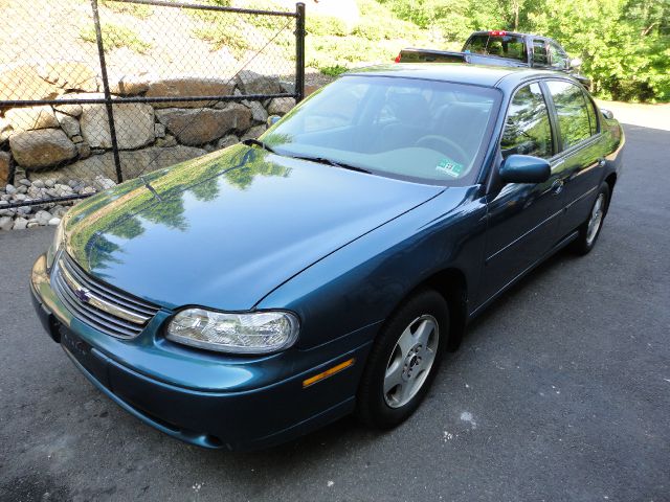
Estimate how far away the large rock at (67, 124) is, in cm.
560.2
